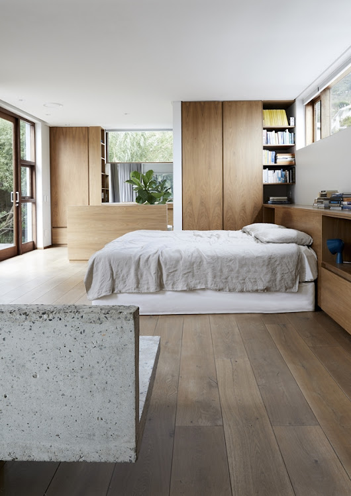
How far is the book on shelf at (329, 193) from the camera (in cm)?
430.5
